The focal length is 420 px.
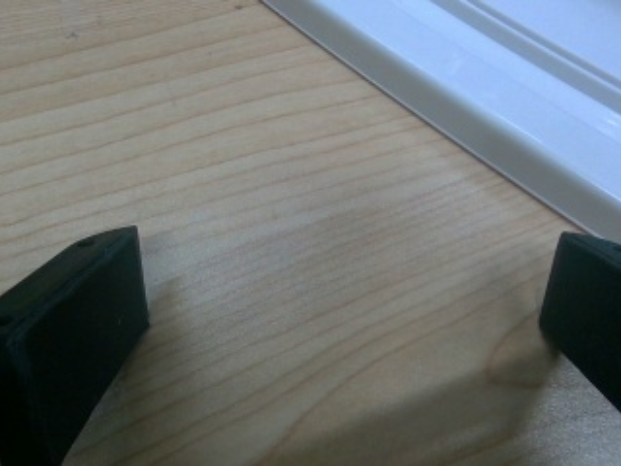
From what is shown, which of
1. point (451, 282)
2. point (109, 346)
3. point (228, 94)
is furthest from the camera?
point (228, 94)

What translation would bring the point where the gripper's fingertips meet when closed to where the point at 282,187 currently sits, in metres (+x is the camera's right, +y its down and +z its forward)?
(-0.016, -0.020, 0.001)

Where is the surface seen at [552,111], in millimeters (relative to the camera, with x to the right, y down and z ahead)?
(71, -36, 124)

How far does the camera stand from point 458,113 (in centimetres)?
12.5

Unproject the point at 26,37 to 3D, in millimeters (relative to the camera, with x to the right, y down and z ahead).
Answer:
(-94, -64, 137)

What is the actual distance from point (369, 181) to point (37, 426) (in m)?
0.089

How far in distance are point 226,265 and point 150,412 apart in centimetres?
3.7

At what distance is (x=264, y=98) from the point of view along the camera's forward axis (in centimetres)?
12.7

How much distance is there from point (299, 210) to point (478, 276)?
0.158 ft

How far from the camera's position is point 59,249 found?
0.105 meters

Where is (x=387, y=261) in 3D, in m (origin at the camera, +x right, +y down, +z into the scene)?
(0.019, 0.007, 0.106)

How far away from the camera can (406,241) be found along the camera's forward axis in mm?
109

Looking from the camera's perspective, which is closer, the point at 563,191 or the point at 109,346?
the point at 109,346

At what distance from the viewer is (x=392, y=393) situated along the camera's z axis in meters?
0.093

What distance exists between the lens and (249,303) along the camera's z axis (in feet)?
0.331

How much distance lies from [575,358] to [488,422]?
0.93 inches

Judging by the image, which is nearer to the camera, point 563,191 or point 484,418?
point 484,418

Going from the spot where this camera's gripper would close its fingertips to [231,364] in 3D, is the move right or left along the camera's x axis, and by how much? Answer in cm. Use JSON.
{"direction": "left", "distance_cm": 2.6}

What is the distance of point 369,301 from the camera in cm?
10.2

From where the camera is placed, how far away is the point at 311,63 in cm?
13.4

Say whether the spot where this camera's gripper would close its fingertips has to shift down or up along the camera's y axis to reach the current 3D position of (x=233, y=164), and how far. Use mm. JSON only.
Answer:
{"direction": "up", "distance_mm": 27}

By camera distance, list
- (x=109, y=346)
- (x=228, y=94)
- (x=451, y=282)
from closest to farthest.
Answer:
(x=109, y=346)
(x=451, y=282)
(x=228, y=94)

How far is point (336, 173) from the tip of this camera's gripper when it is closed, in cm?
2.4

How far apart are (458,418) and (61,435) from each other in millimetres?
76

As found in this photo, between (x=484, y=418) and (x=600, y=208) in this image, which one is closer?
(x=484, y=418)

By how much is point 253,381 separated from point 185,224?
0.043 m

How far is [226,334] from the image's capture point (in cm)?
9.8
